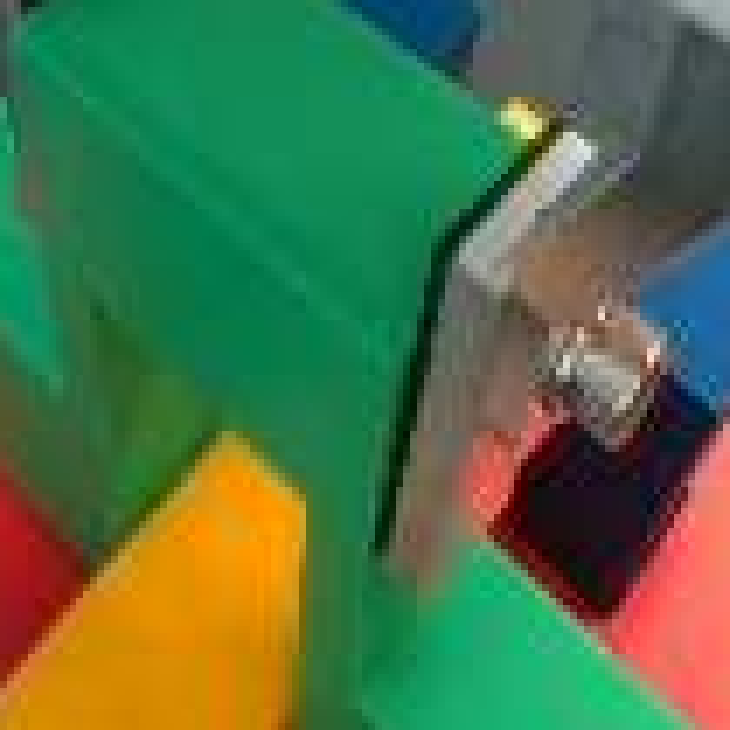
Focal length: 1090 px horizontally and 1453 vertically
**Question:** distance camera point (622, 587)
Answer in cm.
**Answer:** 22.3 centimeters from the camera.

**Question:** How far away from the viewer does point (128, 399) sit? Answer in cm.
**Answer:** About 17.9 centimeters.

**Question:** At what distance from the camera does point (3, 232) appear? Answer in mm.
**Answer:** That's 199 millimeters.

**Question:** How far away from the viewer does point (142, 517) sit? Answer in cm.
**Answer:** The depth is 20.0 centimeters.

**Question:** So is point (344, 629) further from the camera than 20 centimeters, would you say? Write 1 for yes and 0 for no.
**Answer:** 0

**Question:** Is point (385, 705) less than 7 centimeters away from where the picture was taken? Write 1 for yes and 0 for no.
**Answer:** 0

